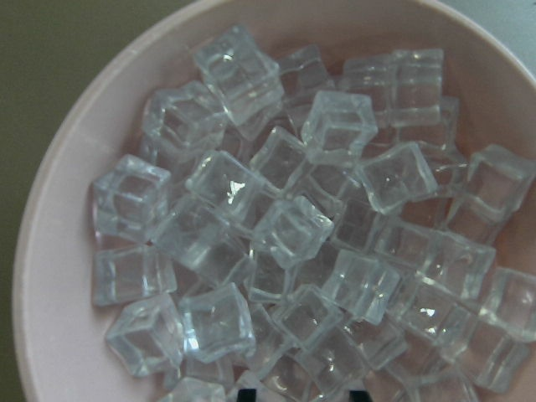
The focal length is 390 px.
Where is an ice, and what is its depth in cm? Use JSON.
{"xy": [146, 337], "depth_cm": 14.8}
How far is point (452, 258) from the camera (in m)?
0.166
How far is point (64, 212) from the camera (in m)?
0.119
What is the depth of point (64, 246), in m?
0.123
